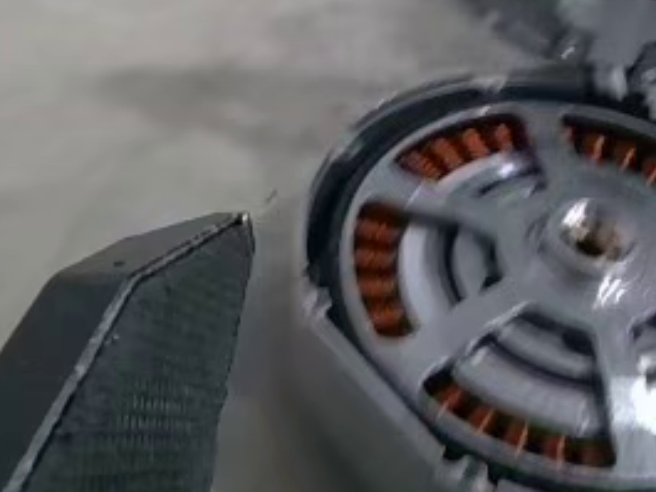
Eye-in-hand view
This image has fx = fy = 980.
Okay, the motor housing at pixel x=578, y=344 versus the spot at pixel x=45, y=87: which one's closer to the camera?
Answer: the motor housing at pixel x=578, y=344
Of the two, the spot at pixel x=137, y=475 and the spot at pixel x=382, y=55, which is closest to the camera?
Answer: the spot at pixel x=137, y=475
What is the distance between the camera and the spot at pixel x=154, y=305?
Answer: 3.3 in
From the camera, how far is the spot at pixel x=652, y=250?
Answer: 5.9 in
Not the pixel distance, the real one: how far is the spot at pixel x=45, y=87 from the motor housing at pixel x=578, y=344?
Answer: 4.9 in
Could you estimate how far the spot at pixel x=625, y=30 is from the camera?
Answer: 7.0 in
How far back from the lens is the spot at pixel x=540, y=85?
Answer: 6.9 in
